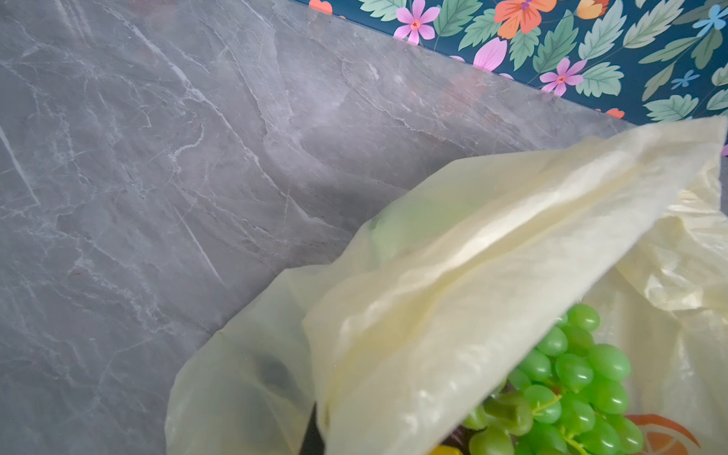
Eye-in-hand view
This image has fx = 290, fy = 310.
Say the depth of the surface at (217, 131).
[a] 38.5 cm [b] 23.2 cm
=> b
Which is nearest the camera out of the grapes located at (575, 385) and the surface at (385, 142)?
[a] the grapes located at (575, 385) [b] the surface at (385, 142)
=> a
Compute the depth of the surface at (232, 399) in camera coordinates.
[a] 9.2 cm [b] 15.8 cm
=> b
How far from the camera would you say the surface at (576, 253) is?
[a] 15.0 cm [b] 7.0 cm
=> b
